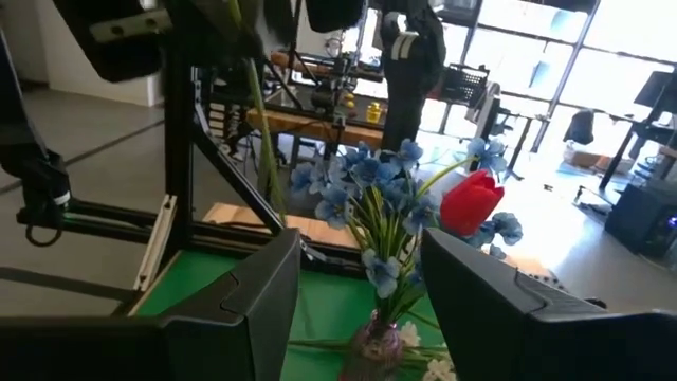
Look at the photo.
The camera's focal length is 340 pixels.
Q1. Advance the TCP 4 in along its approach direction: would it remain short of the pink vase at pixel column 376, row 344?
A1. yes

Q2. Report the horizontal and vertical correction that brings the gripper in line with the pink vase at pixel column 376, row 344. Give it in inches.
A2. right: 1.2 in; down: 9.0 in

